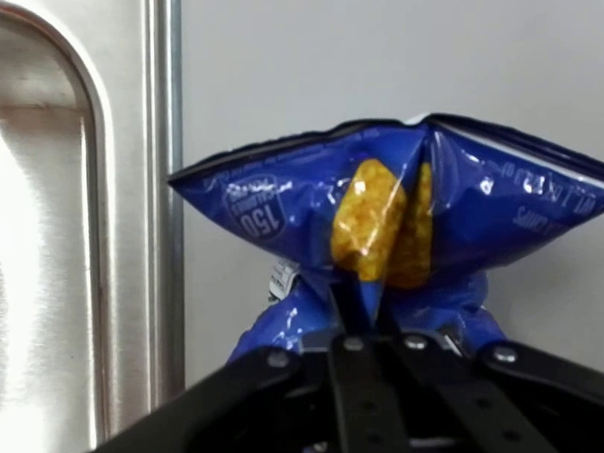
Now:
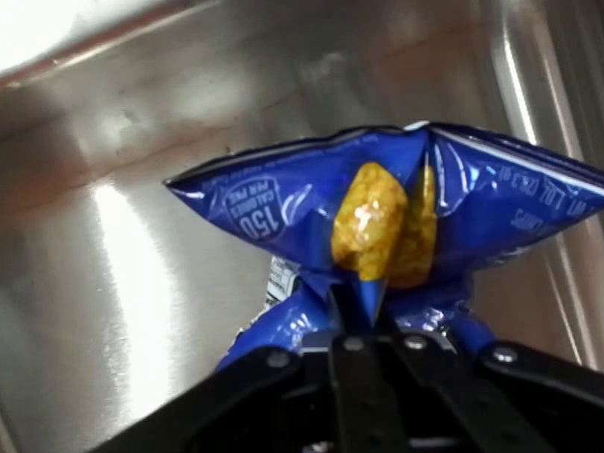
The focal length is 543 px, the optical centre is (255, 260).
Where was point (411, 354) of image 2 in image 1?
on the gripper
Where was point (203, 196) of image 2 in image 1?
moved
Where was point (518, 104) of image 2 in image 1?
[87, 180]
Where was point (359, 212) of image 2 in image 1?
moved
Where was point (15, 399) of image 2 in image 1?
out of view
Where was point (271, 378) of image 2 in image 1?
on the gripper
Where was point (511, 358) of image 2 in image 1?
on the gripper
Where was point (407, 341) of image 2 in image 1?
on the gripper
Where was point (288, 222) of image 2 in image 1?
moved
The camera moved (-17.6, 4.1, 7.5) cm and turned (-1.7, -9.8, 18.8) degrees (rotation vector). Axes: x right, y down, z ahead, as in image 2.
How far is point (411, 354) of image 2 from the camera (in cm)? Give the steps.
Match in image 1: it moves with the camera, so can't triangulate
Depth ≈ 11.4 cm
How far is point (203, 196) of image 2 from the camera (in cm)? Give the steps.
Match in image 1: it moved, so can't triangulate
Depth ≈ 15.2 cm
